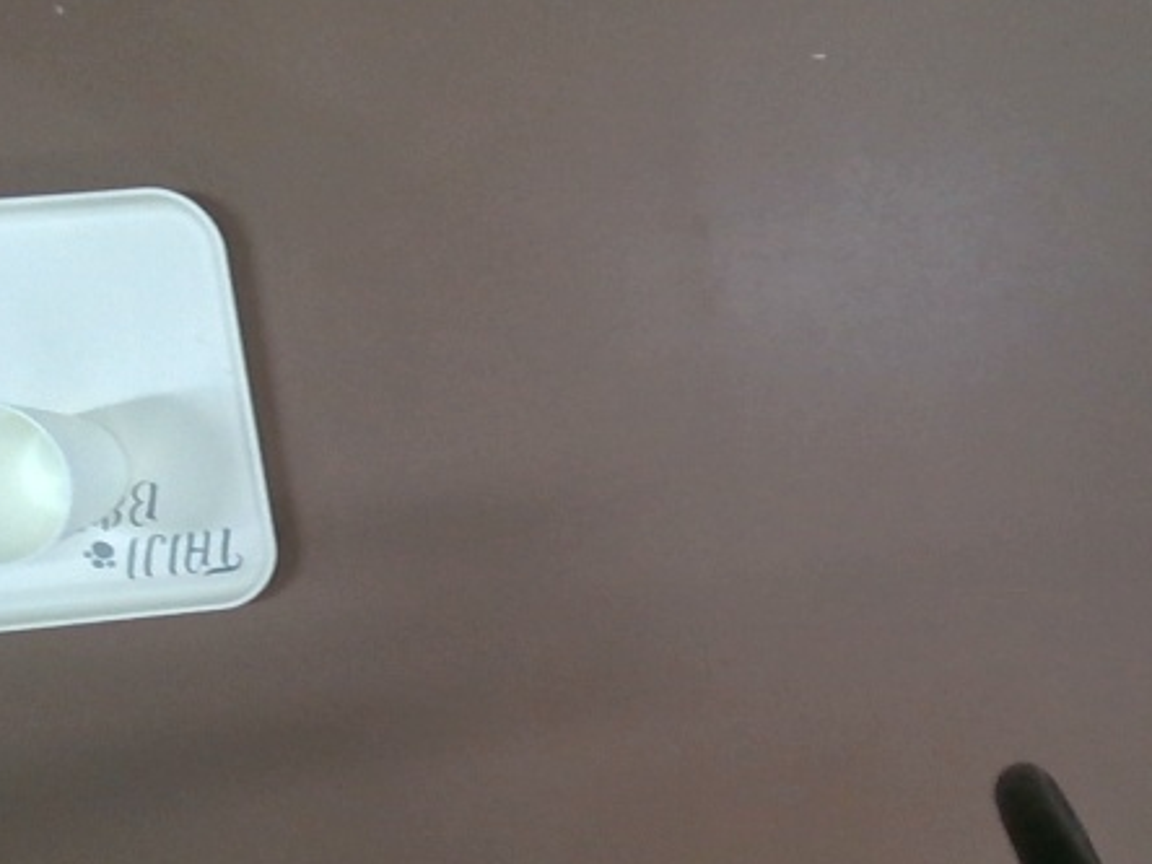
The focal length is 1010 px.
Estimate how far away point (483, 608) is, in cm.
57.1
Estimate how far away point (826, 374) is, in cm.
56.2
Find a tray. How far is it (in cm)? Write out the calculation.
Position in the image: (81, 304)
Opposite edges: (41, 198), (72, 620)
Size in pixels = sqrt((72 - 41)^2 + (620 - 198)^2) = 423 px
True size: about 22.1 cm
Depth = focal length * true size / size in pixels = 1010 * 22.1 / 423 = 52.8 cm
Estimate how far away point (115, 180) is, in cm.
51.0
